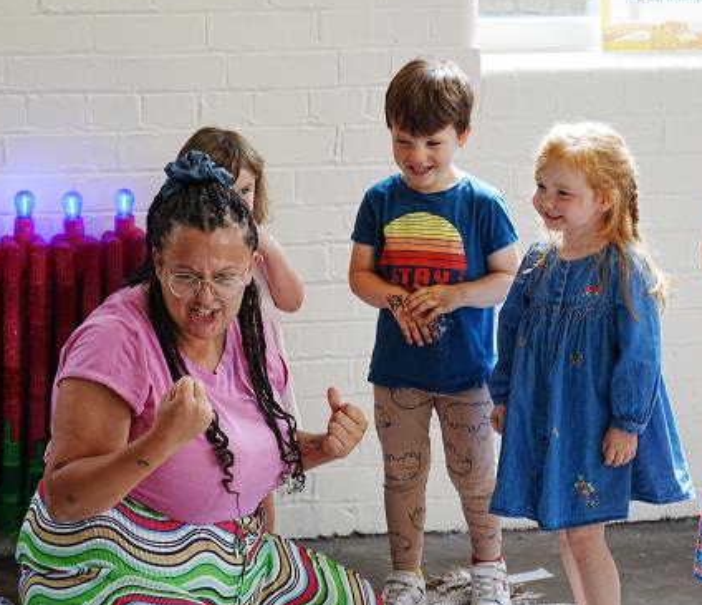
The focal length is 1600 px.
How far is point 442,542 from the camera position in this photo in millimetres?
3983

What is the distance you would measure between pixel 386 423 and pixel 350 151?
2.34 feet

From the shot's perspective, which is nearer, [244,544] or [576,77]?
[244,544]

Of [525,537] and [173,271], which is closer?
[173,271]

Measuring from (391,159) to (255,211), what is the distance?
1.65ft

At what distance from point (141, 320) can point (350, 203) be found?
118 cm

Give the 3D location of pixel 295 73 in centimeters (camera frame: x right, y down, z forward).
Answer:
(-13, -54, 380)

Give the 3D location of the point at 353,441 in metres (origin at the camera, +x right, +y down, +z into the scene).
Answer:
(0.00, 0.25, 2.85)

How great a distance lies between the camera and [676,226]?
13.1 ft

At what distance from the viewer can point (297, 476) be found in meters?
2.97

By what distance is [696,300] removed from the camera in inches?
159

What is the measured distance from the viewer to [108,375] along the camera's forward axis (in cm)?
268

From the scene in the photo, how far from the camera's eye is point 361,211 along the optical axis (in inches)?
136

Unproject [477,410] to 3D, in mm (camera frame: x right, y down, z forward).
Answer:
(272, 232, 3438)

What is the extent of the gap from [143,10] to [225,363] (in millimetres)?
1159

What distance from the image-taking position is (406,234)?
3377mm

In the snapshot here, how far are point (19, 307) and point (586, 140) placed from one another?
1.42 m

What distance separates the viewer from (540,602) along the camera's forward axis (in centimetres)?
356

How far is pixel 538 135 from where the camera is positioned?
12.9ft

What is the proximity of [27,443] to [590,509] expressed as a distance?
1.44 metres

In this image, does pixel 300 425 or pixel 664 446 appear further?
pixel 300 425
